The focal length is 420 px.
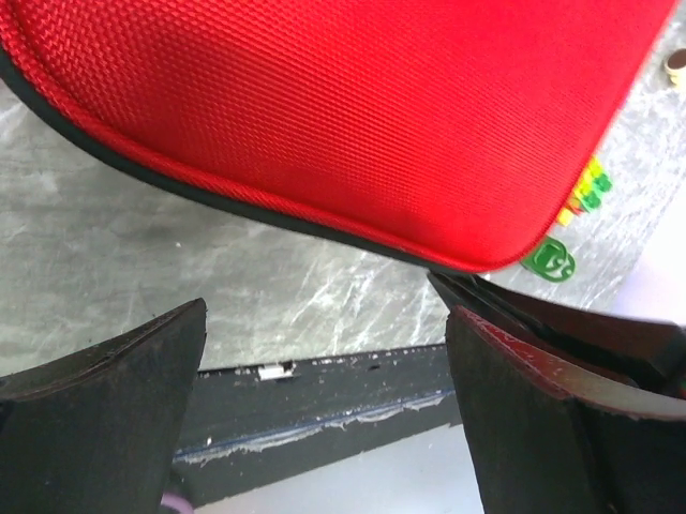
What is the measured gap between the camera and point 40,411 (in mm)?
67

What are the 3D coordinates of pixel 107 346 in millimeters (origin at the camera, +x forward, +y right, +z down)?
(99, -55, 21)

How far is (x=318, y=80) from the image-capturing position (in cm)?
11.7

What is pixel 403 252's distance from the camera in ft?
0.538

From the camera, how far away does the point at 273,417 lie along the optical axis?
0.309m

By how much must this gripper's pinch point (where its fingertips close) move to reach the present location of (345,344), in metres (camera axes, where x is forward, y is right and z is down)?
(0.174, 0.009, 0.047)

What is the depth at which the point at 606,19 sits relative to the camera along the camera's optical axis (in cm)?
15.9

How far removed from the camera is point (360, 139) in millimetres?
133

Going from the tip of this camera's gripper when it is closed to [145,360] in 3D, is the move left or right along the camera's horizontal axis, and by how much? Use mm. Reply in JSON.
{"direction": "left", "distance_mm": 42}

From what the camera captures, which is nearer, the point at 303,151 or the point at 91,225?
the point at 303,151

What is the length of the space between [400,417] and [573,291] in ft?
1.030

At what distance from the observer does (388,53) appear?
4.92 inches

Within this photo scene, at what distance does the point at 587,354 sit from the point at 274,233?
6.51 inches

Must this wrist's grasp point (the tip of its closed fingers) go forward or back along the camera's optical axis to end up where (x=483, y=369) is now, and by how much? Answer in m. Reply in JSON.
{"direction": "back", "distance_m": 0.041}

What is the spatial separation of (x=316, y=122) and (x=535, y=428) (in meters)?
0.095

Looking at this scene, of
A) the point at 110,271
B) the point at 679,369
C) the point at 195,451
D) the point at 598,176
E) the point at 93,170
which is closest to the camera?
the point at 679,369

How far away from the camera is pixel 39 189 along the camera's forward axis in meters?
0.165

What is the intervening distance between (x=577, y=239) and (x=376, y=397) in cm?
30.8

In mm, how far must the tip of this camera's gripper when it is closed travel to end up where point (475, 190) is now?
77

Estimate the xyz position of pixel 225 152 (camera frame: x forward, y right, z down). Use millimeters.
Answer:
(115, -32, -29)

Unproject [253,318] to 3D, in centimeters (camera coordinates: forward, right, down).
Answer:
(25.9, -5.4, 3.6)

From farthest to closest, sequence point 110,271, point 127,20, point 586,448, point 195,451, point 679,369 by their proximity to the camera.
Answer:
point 195,451 > point 110,271 > point 679,369 > point 127,20 > point 586,448

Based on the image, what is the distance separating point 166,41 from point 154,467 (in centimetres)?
10.6

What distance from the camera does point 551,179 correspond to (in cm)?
19.0

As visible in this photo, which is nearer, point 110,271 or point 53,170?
point 53,170

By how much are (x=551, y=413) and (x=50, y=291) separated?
20.1 cm

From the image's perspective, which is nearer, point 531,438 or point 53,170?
point 531,438
